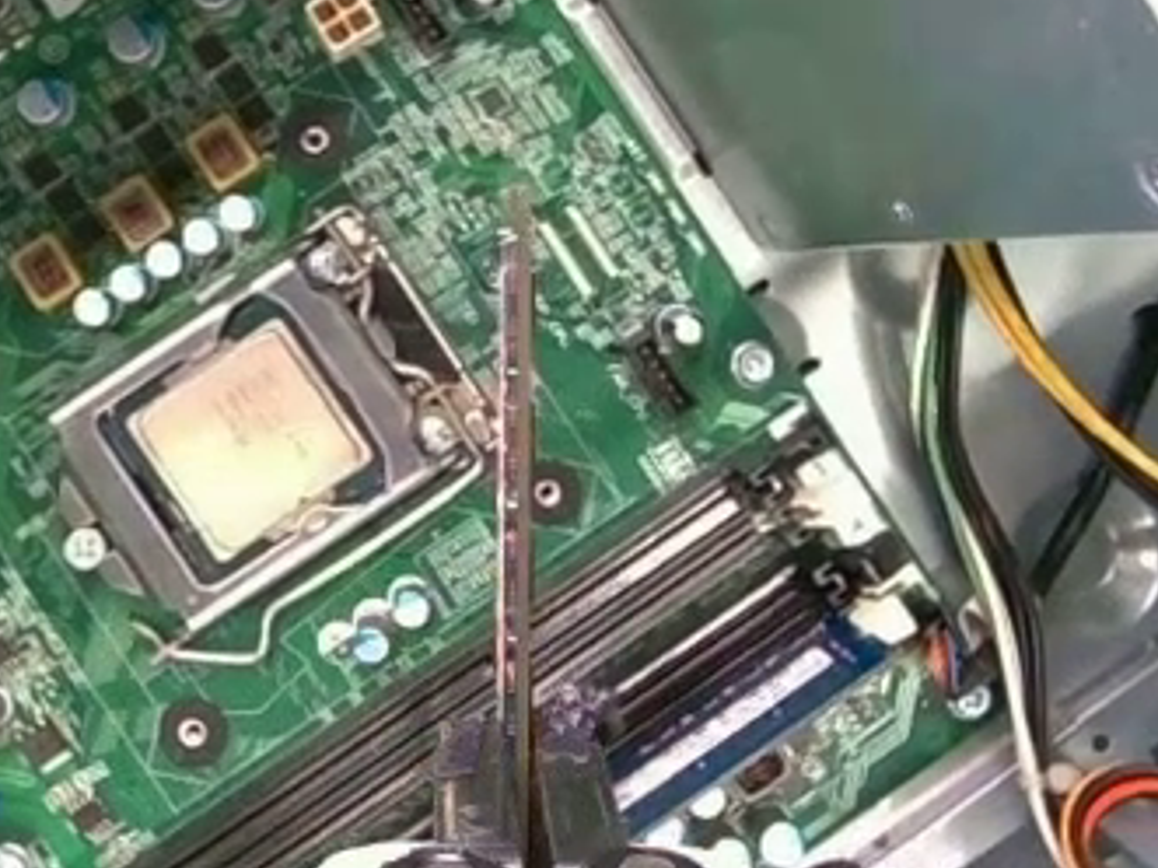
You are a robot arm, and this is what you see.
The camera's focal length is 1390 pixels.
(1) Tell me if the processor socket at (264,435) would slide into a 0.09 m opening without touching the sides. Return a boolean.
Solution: True
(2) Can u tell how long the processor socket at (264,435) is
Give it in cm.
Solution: I'd guess 6.7 cm.
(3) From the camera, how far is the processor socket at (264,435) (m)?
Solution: It's 0.240 m away.
